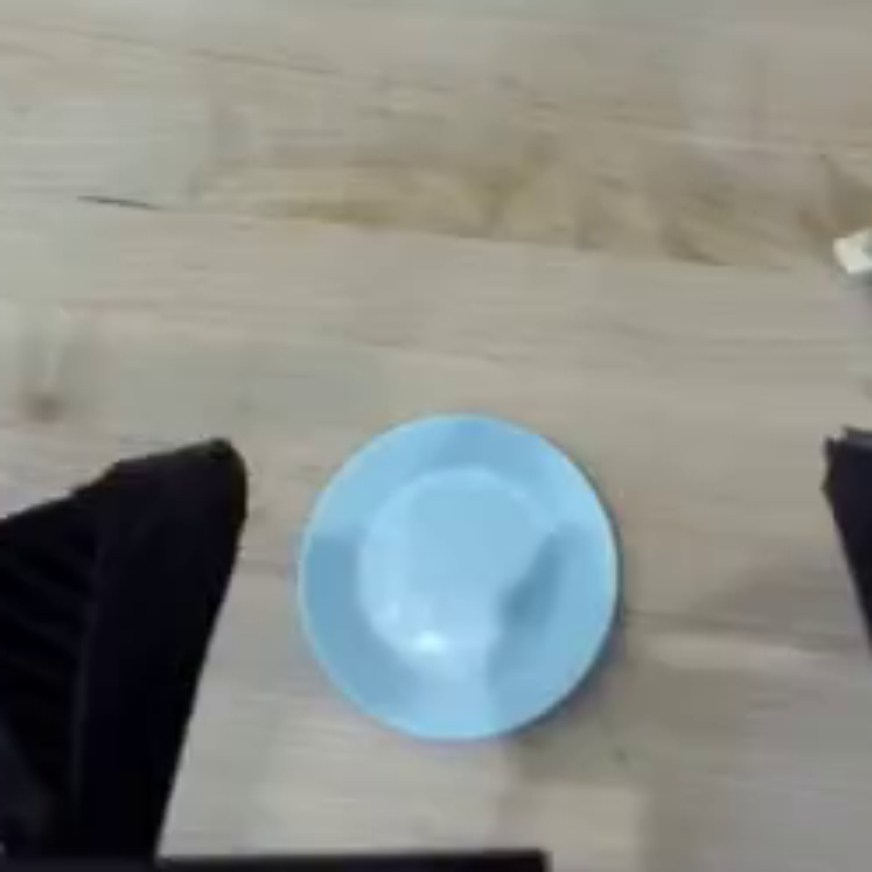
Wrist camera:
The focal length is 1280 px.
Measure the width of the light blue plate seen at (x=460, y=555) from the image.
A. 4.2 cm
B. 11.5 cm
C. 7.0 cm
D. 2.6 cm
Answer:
B
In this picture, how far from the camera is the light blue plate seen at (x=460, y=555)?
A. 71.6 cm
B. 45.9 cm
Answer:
B
